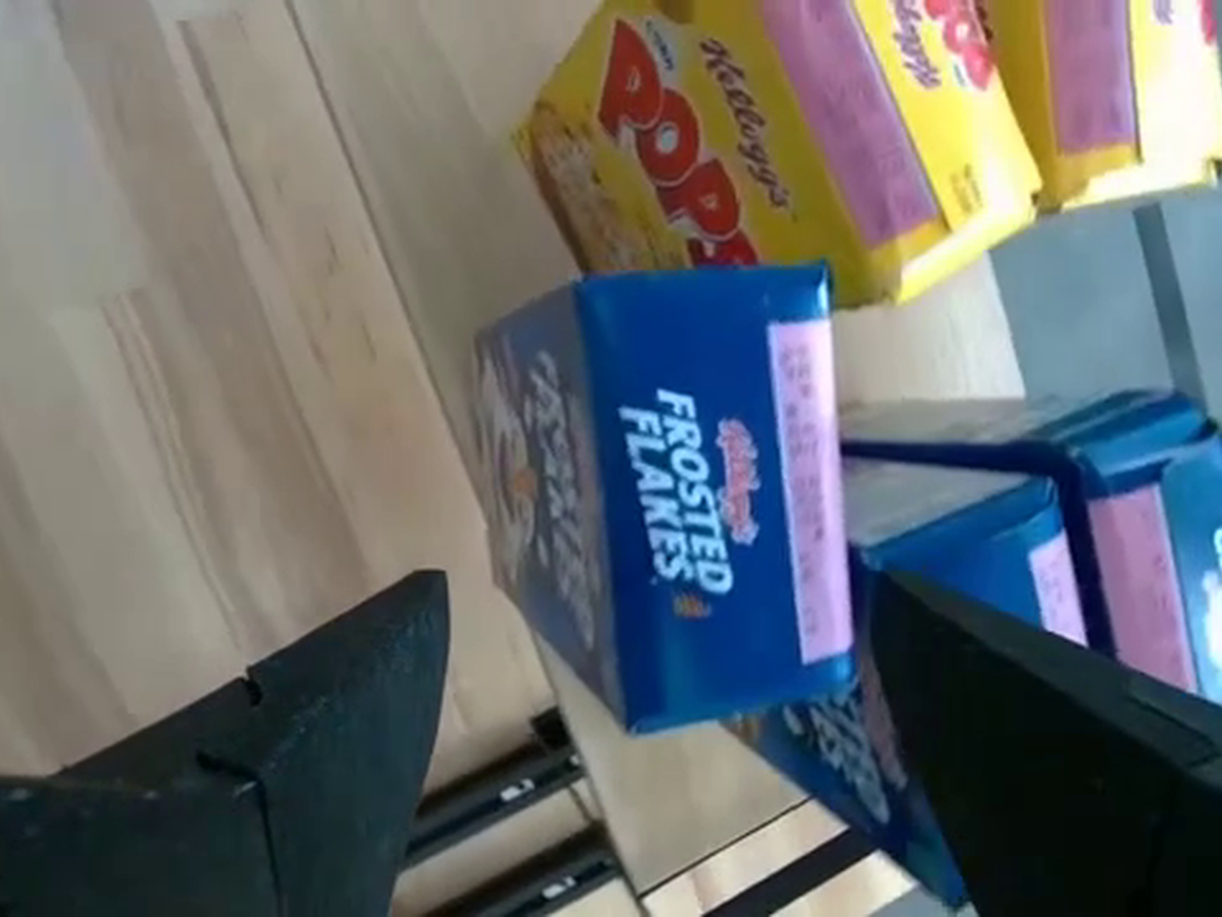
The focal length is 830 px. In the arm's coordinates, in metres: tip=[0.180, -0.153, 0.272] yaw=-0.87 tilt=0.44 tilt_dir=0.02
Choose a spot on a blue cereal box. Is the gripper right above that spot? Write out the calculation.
Blue cereal box: at (691, 497)
Spot straight below the gripper: (621, 575)
Error right in the image ≈ 0.010 m
Error up in the image ≈ 0.012 m
Image right, in the arm's axes = (cos(yaw), sin(yaw)) = (cos(-0.87), sin(-0.87)) = (0.645, -0.764)
Image up, in the arm's axes = (-sin(yaw), cos(yaw)) = (0.764, 0.645)
Move = error right · image right + error up · image up = 0.010 · (0.645, -0.764) + 0.012 · (0.764, 0.645) = (0.016, 0.000) m
Target = tip + move = (0.180, -0.153) + (0.016, 0.000) = (0.196, -0.153) m
Distance to move = √(0.016² + 0.000²) = 0.016 m
Lined up (within 0.02 m)? 0.016 < 0.02, so yes
